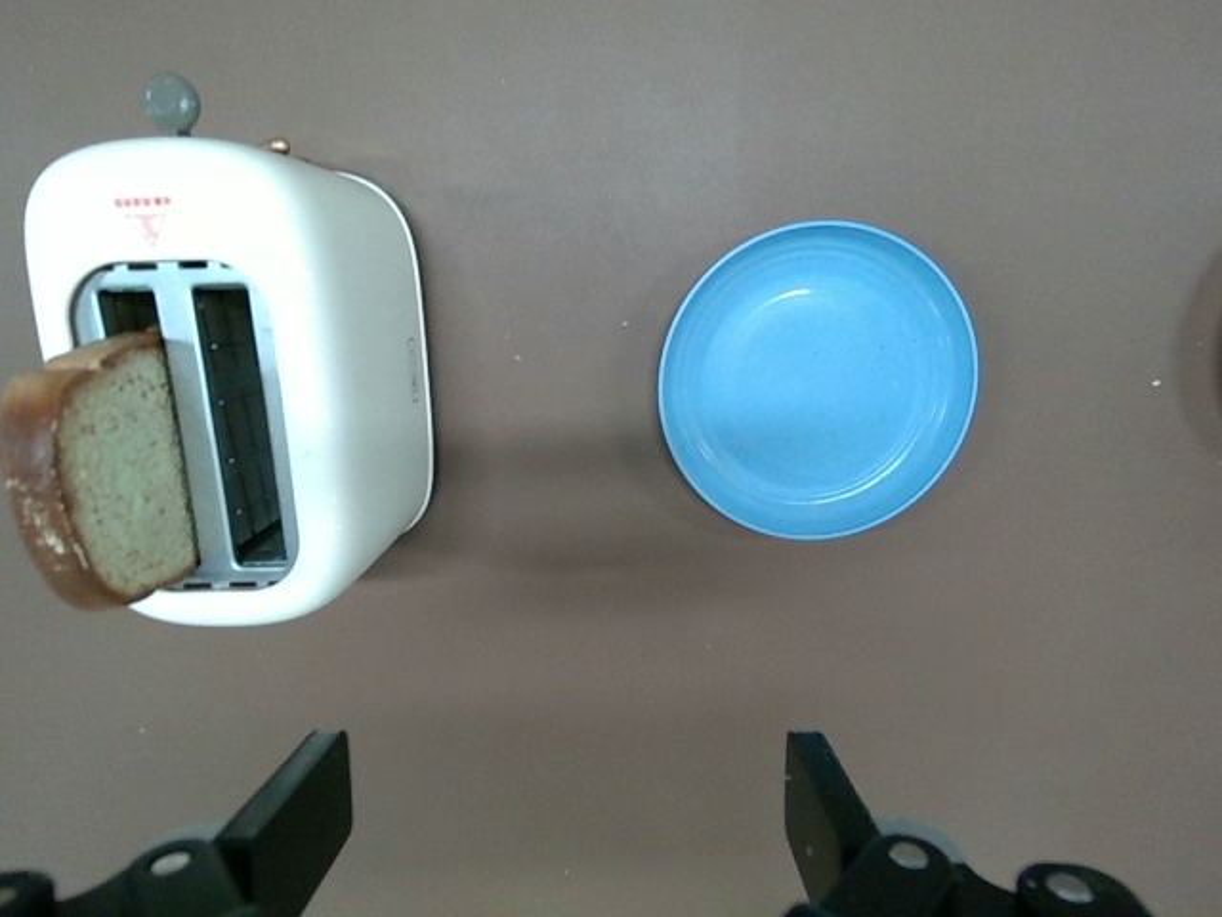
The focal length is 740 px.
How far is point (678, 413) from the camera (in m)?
0.471
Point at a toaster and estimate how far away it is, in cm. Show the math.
Position in the image: (273, 268)
Opposite edges: (210, 141), (259, 623)
Size in the image = sqrt((259 - 210)**2 + (623 - 141)**2) = 484 px
Physical size ~ 21.5 cm
Distance = focal length * physical size / size in the image = 740 * 21.5 / 484 = 32.9 cm
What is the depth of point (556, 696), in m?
0.538
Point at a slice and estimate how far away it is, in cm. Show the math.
Position in the image: (96, 476)
Opposite edges: (73, 353), (118, 605)
Size in the image = sqrt((118 - 73)**2 + (605 - 353)**2) = 256 px
Physical size ~ 10.0 cm
Distance = focal length * physical size / size in the image = 740 * 10.0 / 256 = 28.9 cm
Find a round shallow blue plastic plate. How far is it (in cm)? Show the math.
Position in the image: (816, 381)
Opposite edges: (659, 380), (976, 380)
Size in the image = 976 - 659 = 317 px
Physical size ~ 19.6 cm
Distance = focal length * physical size / size in the image = 740 * 19.6 / 317 = 45.8 cm
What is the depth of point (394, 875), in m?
0.578
